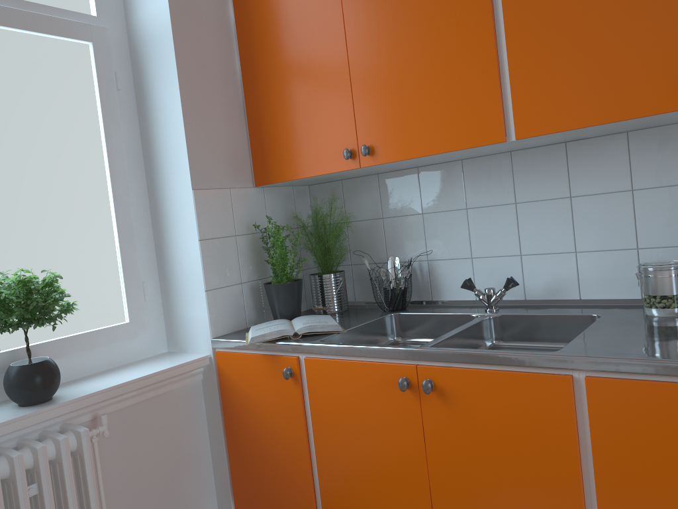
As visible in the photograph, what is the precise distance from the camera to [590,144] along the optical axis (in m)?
1.92

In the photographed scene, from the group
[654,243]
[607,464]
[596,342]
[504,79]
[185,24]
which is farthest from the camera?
[185,24]

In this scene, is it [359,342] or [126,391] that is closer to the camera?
[126,391]

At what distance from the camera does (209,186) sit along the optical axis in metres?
2.20

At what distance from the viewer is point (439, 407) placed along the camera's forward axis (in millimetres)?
1599

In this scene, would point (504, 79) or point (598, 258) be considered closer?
point (504, 79)

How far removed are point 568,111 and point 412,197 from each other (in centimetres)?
81

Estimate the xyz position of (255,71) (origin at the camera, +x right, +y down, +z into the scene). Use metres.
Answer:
(-0.26, -0.69, 2.30)

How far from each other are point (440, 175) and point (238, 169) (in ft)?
2.59

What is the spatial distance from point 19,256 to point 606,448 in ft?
5.80

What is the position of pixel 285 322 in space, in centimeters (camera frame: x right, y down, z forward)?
(-13, 27, 211)

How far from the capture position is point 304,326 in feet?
6.46

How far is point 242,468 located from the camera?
2128 mm

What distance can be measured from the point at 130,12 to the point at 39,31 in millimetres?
388

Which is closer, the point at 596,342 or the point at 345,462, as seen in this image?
the point at 596,342

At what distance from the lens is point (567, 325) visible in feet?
6.08

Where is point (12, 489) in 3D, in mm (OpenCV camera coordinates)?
(-830, 648, 1576)

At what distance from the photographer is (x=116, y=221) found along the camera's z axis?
2.15 metres

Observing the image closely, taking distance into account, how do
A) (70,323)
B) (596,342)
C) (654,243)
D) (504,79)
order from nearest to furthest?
1. (596,342)
2. (504,79)
3. (654,243)
4. (70,323)

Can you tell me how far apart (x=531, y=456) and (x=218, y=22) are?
1.87 m

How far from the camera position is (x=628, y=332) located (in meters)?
1.53

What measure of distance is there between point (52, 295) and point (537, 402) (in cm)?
136

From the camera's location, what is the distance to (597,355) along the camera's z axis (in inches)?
53.2
